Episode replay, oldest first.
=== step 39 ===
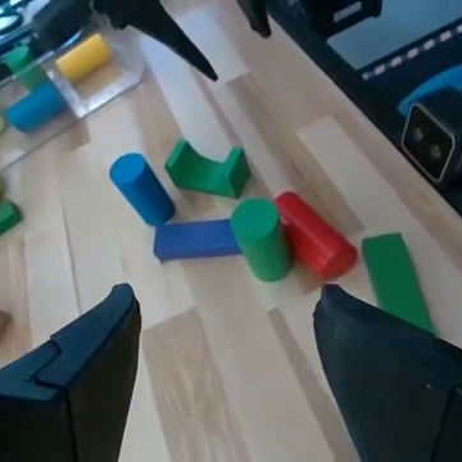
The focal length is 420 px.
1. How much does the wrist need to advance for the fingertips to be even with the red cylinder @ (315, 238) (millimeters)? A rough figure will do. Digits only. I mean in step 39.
151
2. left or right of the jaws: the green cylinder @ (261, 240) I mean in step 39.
right
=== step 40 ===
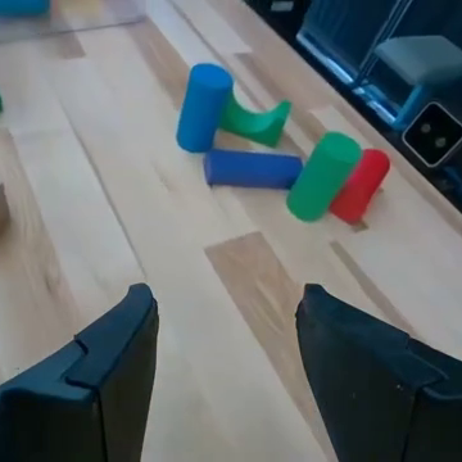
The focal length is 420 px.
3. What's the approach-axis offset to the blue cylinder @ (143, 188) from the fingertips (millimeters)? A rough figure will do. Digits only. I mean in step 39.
204
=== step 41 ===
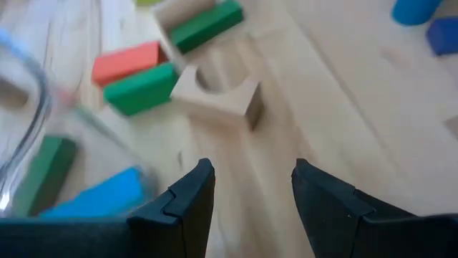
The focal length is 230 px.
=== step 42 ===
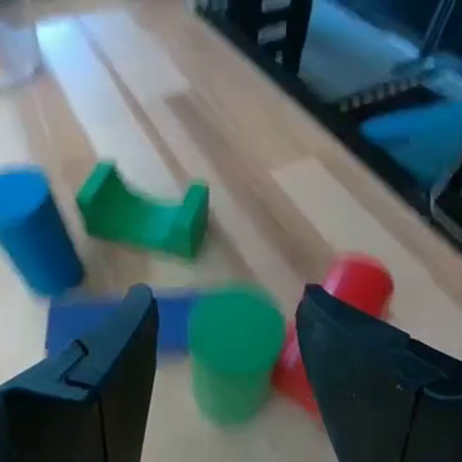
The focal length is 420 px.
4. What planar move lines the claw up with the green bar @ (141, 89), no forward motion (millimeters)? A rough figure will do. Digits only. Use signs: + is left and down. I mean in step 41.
82, -24
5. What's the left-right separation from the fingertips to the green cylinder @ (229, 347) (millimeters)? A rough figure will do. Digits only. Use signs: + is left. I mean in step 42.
-2
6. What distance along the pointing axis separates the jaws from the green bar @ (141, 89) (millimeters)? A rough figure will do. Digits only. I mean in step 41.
88
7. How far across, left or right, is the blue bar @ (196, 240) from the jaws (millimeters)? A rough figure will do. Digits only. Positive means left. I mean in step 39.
4
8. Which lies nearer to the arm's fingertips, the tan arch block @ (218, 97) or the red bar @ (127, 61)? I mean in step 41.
tan arch block
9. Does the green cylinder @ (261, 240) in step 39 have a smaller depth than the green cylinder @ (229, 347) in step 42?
Nope.
